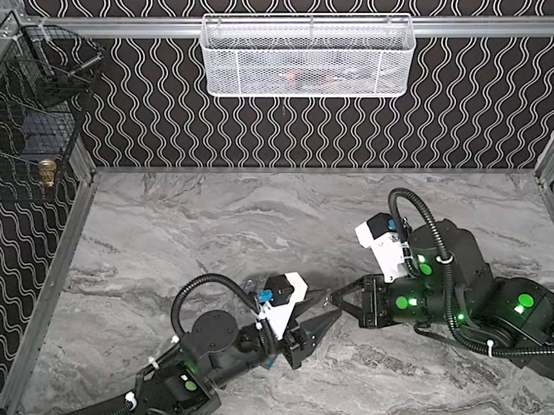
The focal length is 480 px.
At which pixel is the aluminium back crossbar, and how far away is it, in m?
(32, 25), 0.922 m
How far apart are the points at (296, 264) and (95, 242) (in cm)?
45.7
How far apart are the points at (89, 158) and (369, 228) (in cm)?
87.0
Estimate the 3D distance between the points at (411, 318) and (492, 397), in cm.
41.0
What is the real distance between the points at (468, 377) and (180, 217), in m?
0.70
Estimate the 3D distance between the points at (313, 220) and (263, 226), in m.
0.12
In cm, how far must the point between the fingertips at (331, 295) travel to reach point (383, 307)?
10.4
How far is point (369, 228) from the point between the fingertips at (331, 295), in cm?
11.8
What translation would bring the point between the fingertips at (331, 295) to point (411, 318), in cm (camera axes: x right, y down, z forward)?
8.9, 1.3, -10.2
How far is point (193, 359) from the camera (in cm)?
57.1
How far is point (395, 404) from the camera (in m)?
0.86
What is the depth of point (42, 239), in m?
1.06
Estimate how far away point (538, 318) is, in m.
0.48
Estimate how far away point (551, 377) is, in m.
0.48
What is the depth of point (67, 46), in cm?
100.7
